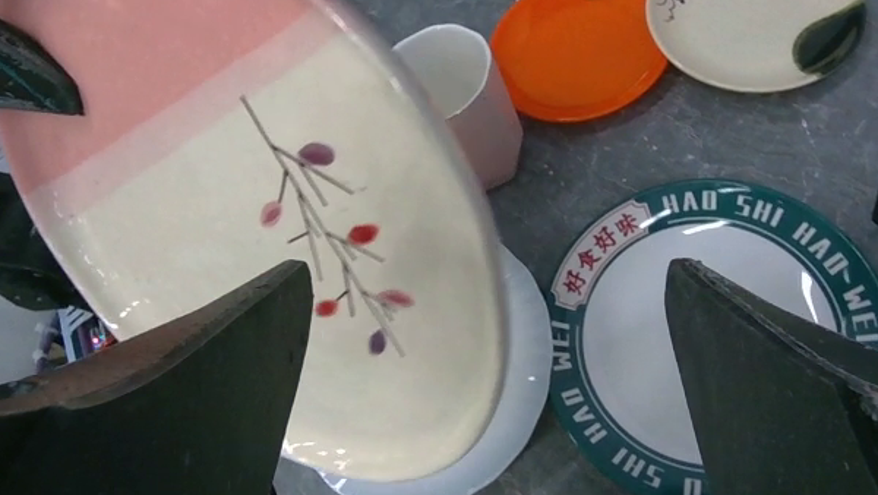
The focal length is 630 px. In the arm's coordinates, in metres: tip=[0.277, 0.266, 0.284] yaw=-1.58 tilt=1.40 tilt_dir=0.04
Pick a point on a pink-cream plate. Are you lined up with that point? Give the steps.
Pink-cream plate: at (258, 153)
Where the gripper would land if lowered straight down: (501, 287)
Offset right in the picture ≈ -0.068 m
Offset up in the picture ≈ 0.043 m
Picture right, in the arm's axes = (cos(yaw), sin(yaw)) = (cos(-1.58), sin(-1.58)) = (-0.009, -1.000)
Picture up, in the arm's axes = (-sin(yaw), cos(yaw)) = (1.000, -0.009)
Move = offset right · picture right + offset up · picture up = -0.068 · (-0.009, -1.000) + 0.043 · (1.000, -0.009) = (0.044, 0.068) m
New position = tip + move = (0.277, 0.266) + (0.044, 0.068) = (0.321, 0.334) m
Length of the move = √(0.044² + 0.068²) = 0.081 m
Lined up (within 0.02 m)? 0.081 ≥ 0.02, so no
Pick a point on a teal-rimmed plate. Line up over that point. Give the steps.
Teal-rimmed plate: at (723, 223)
Where the gripper would land if lowered straight down: (501, 287)
Offset right in the picture ≈ 0.076 m
Offset up in the picture ≈ 0.127 m
Picture right, in the arm's axes = (cos(yaw), sin(yaw)) = (cos(-1.58), sin(-1.58)) = (-0.009, -1.000)
Picture up, in the arm's axes = (-sin(yaw), cos(yaw)) = (1.000, -0.009)
Move = offset right · picture right + offset up · picture up = 0.076 · (-0.009, -1.000) + 0.127 · (1.000, -0.009) = (0.126, -0.077) m
New position = tip + move = (0.277, 0.266) + (0.126, -0.077) = (0.403, 0.189) m
Length of the move = √(0.126² + (-0.077)²) = 0.148 m
Lined up before moving (within 0.02 m)? 0.148 ≥ 0.02, so no
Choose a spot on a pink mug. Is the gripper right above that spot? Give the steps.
Pink mug: at (448, 57)
Where the gripper would land if lowered straight down: (501, 287)
Offset right in the picture ≈ -0.087 m
Offset up in the picture ≈ 0.240 m
Picture right, in the arm's axes = (cos(yaw), sin(yaw)) = (cos(-1.58), sin(-1.58)) = (-0.009, -1.000)
Picture up, in the arm's axes = (-sin(yaw), cos(yaw)) = (1.000, -0.009)
Move = offset right · picture right + offset up · picture up = -0.087 · (-0.009, -1.000) + 0.240 · (1.000, -0.009) = (0.241, 0.085) m
New position = tip + move = (0.277, 0.266) + (0.241, 0.085) = (0.518, 0.351) m
Length of the move = √(0.241² + 0.085²) = 0.256 m
Lined up (within 0.02 m)? 0.256 ≥ 0.02, so no
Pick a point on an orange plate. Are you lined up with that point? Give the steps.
Orange plate: at (581, 59)
Where the gripper would land if lowered straight down: (501, 287)
Offset right in the picture ≈ -0.006 m, ignoring height (the point only appears right of the landing spot because of the viewpoint)
Offset up in the picture ≈ 0.287 m
Picture right, in the arm's axes = (cos(yaw), sin(yaw)) = (cos(-1.58), sin(-1.58)) = (-0.009, -1.000)
Picture up, in the arm's axes = (-sin(yaw), cos(yaw)) = (1.000, -0.009)
Move = offset right · picture right + offset up · picture up = -0.006 · (-0.009, -1.000) + 0.287 · (1.000, -0.009) = (0.287, 0.003) m
New position = tip + move = (0.277, 0.266) + (0.287, 0.003) = (0.564, 0.269) m
Length of the move = √(0.287² + 0.003²) = 0.287 m
Lined up (within 0.02 m)? 0.287 ≥ 0.02, so no
